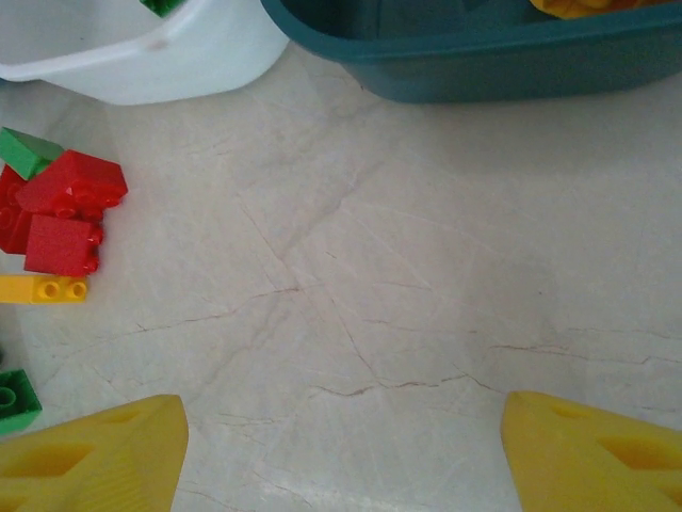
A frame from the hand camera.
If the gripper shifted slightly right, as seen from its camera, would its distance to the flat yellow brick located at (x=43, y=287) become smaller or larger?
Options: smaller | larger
larger

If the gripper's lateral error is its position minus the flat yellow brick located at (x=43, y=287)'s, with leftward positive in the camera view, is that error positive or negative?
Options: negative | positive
negative

